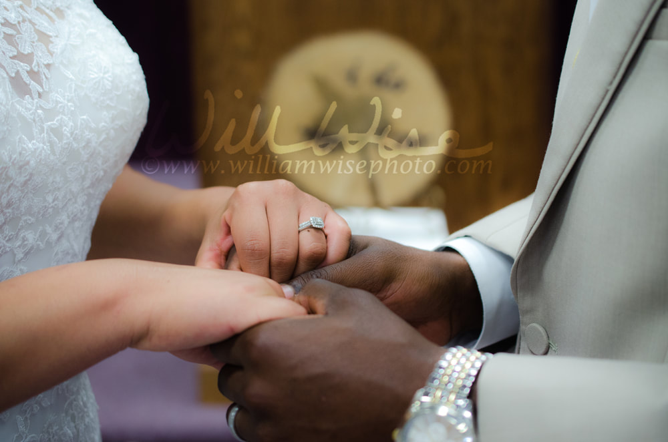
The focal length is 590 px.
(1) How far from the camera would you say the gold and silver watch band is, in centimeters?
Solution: About 31.2 cm.
